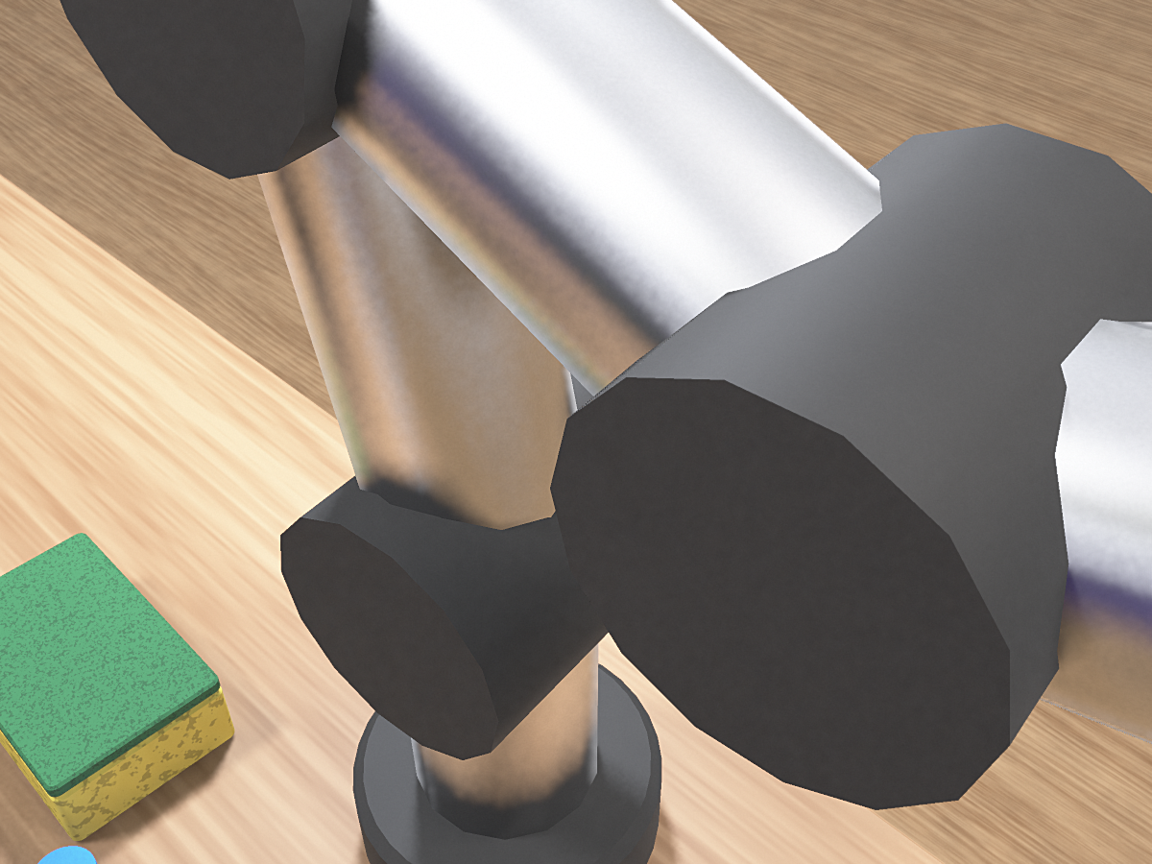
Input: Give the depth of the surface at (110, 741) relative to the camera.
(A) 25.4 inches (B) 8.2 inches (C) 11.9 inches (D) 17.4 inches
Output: (D)
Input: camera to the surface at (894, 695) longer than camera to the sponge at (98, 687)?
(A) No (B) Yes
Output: (A)
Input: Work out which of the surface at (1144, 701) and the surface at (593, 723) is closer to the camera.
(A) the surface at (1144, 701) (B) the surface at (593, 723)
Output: (A)
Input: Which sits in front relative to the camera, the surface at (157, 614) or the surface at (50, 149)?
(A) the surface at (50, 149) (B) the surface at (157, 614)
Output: (B)
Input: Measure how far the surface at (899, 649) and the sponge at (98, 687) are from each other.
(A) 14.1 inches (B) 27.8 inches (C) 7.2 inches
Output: (A)
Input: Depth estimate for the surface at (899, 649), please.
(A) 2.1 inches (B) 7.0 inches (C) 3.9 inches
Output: (B)
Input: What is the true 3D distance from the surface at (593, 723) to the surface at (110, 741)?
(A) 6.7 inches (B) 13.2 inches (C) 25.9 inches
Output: (A)
